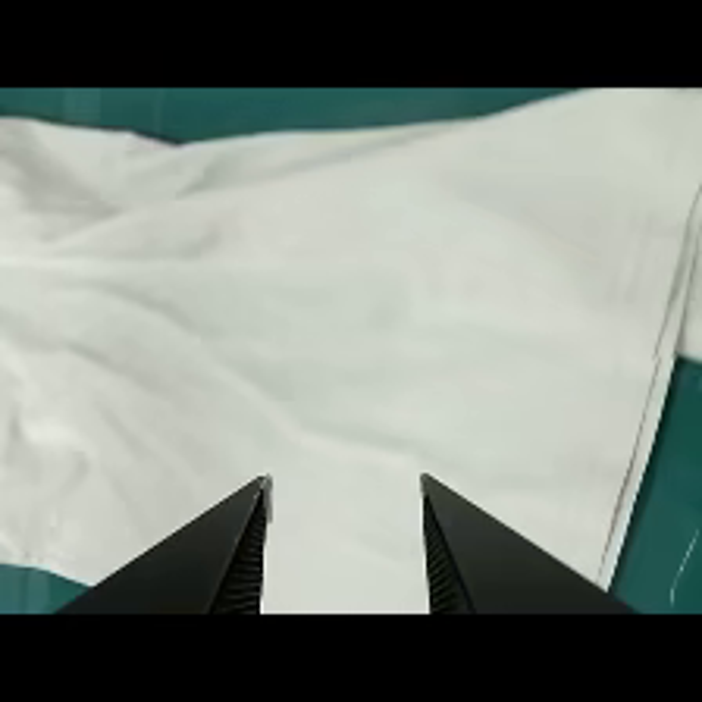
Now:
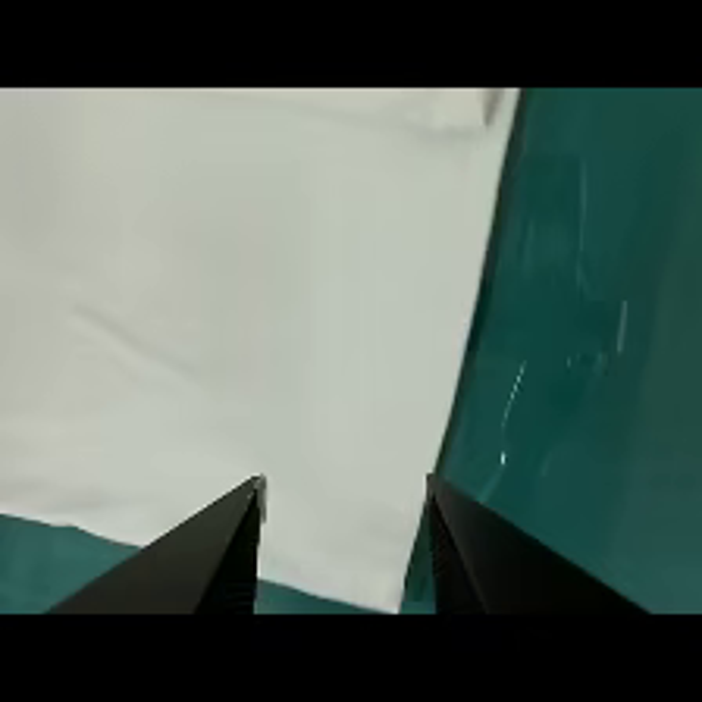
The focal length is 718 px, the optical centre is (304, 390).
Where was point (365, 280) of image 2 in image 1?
hidden
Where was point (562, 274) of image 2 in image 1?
out of view
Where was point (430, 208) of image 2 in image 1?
[574, 515]
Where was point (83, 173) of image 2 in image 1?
[280, 445]
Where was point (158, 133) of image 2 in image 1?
[344, 422]
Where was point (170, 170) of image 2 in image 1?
[351, 452]
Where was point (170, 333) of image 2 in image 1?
[337, 584]
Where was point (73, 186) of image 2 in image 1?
[272, 453]
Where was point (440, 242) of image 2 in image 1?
[582, 546]
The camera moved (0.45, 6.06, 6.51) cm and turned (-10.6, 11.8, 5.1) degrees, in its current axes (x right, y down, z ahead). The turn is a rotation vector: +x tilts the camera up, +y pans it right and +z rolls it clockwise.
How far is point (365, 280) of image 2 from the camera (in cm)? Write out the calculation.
In image 1: hidden, so can't triangulate
Estimated depth ≈ 30.8 cm
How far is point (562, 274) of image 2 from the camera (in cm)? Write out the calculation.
In image 1: out of view, so can't triangulate
Estimated depth ≈ 28.9 cm
